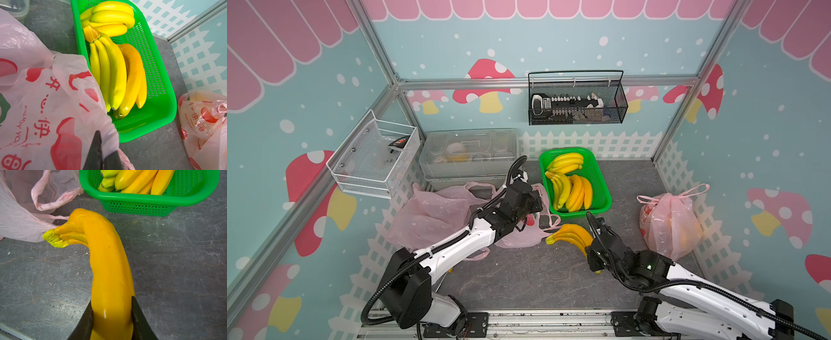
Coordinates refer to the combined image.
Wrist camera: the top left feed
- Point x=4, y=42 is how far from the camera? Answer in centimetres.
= 15.7
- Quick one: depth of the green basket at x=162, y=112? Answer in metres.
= 0.353
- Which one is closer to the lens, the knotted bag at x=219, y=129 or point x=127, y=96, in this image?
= point x=127, y=96
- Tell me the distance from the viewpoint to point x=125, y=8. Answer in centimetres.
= 33.5
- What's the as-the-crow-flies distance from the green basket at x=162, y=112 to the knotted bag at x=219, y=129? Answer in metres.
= 0.187
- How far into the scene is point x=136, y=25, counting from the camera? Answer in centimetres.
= 43.2
